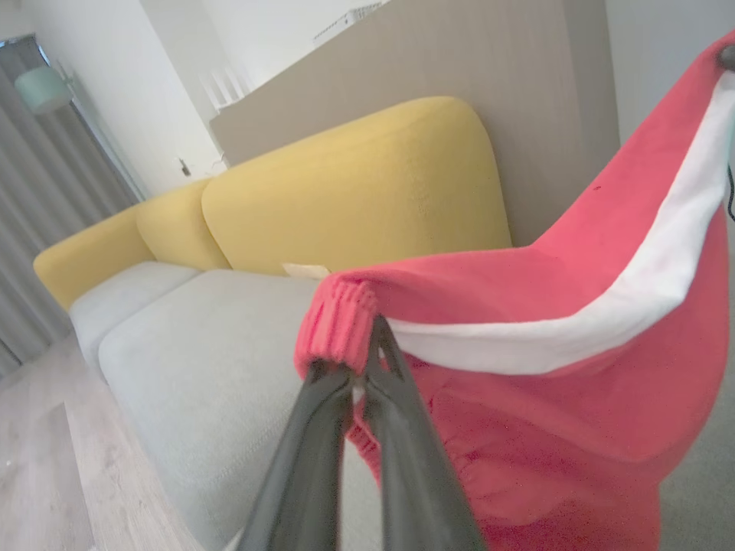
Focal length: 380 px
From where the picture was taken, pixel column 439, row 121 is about 30 inches away.
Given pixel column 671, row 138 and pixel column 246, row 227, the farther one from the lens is pixel column 246, row 227.
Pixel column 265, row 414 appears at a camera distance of 24 inches.
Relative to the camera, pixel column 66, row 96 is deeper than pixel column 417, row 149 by 69 inches.
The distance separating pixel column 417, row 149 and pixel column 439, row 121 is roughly 4 inches.
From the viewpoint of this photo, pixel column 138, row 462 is 46 inches away.
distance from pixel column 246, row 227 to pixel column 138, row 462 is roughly 34 inches
